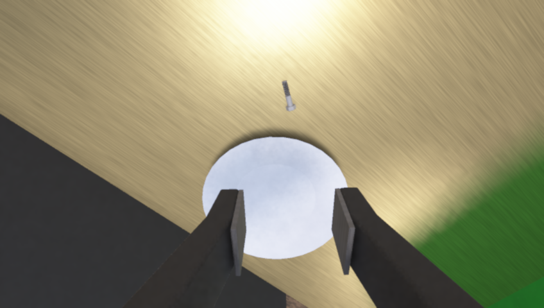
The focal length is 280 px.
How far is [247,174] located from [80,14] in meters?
0.234

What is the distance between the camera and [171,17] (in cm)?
27.2

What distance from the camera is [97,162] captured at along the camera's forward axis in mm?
341

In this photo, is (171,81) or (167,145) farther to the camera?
(167,145)

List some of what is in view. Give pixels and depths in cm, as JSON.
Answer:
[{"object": "plate", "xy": [279, 194], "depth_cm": 35.2}, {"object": "bolt", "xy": [288, 97], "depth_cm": 29.5}]

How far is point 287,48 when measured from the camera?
0.282 meters

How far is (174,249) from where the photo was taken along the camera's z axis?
2.303 ft

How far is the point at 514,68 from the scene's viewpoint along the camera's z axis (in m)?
0.286

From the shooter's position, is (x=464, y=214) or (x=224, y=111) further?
(x=464, y=214)

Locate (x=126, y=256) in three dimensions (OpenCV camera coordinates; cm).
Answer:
(-31.3, 22.2, 60.3)

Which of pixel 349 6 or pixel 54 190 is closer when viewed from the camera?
pixel 349 6

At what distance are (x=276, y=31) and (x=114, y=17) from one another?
0.158 meters

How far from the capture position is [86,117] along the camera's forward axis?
317 mm

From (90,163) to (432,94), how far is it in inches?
15.83

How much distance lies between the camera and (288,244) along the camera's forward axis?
0.377m

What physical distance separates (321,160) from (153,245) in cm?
53.0

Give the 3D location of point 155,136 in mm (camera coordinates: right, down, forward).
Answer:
(-135, -20, 326)

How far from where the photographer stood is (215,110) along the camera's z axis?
31.0cm
